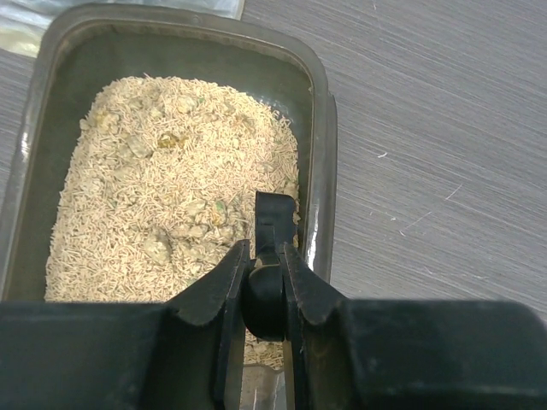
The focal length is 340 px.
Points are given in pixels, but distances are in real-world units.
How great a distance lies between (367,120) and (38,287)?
36.5 cm

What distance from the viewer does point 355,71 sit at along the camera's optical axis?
0.389 meters

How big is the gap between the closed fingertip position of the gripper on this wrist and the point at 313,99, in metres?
0.153

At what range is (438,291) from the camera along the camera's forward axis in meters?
0.359

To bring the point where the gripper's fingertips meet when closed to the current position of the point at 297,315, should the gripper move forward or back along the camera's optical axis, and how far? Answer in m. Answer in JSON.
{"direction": "back", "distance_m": 0.078}

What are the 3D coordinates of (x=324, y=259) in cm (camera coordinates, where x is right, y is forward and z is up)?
(4.4, 26.7, -4.0)

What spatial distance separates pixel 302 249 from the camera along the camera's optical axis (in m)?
0.262

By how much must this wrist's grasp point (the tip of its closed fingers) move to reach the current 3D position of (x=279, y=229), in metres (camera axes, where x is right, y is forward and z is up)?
(0.009, 0.059, 0.005)

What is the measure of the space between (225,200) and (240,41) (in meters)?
0.143

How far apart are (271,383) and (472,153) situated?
33.8 centimetres

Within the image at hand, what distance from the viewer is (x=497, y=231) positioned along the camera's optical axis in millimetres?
378

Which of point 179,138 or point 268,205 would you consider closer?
point 268,205

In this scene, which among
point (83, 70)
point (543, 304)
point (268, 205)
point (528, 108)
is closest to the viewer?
point (268, 205)

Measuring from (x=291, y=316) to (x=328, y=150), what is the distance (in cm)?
21.6

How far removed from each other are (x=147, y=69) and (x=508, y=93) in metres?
0.426

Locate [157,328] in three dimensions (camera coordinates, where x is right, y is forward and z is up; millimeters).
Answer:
(-12, 36, -13)

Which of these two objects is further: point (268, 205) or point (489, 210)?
point (489, 210)

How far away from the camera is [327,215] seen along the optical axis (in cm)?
26.9

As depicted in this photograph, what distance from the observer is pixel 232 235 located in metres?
0.324

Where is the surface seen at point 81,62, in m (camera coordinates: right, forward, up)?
(-0.168, 0.297, 0.131)

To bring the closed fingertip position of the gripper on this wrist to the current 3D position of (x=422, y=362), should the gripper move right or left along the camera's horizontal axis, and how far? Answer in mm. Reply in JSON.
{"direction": "right", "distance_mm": 16}

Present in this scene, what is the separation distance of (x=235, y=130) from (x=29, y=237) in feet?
0.670

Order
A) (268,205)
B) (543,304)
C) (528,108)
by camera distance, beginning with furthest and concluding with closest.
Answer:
(528,108) > (543,304) > (268,205)

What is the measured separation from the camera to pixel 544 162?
39.9 cm

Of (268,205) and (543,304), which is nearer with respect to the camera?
(268,205)

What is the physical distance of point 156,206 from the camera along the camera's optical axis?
317 mm

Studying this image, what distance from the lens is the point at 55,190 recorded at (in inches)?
11.91
